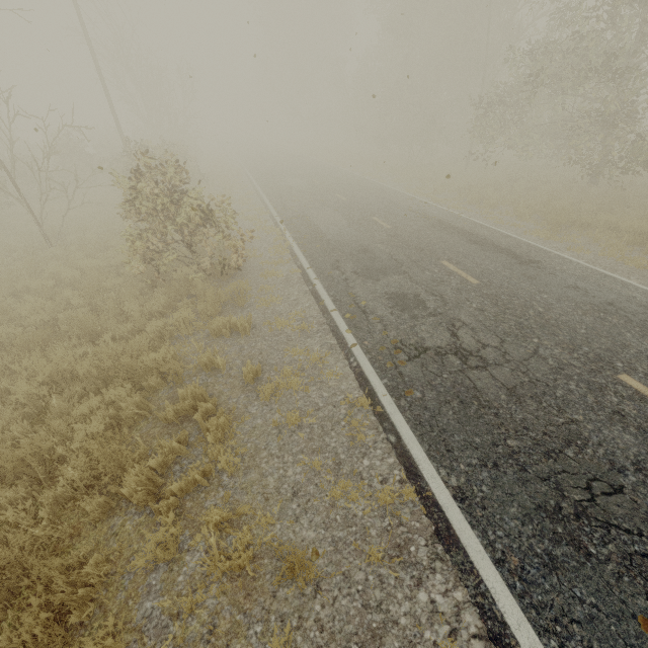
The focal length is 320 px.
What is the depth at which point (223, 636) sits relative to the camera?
2.95 meters

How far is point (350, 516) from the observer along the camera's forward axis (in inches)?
148

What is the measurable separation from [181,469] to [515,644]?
398cm

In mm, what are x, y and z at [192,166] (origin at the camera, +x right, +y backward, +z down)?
(-8359, -20656, -10038)

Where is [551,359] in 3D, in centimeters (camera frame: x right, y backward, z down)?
(384, -548, 61)

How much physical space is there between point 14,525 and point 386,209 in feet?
47.0

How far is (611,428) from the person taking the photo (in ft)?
14.1

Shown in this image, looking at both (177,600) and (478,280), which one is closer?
(177,600)

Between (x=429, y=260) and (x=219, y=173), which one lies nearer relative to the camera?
(x=429, y=260)

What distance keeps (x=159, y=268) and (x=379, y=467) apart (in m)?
7.69

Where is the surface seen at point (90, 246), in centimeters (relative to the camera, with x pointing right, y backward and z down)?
(-854, -1186, -284)

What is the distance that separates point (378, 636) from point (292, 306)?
612 centimetres

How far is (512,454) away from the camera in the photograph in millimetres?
4102

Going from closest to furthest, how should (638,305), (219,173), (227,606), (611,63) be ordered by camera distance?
(227,606)
(638,305)
(611,63)
(219,173)

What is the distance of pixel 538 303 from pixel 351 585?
6.56 metres

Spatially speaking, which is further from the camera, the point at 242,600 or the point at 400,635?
the point at 242,600

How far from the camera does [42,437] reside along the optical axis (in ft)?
15.5

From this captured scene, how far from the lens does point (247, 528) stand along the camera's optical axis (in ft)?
12.0

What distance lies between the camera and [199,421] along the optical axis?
15.4 ft

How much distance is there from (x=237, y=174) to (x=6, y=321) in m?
22.0

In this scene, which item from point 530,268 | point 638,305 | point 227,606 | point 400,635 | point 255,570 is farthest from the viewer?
point 530,268

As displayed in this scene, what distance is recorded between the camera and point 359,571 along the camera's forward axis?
3316 mm
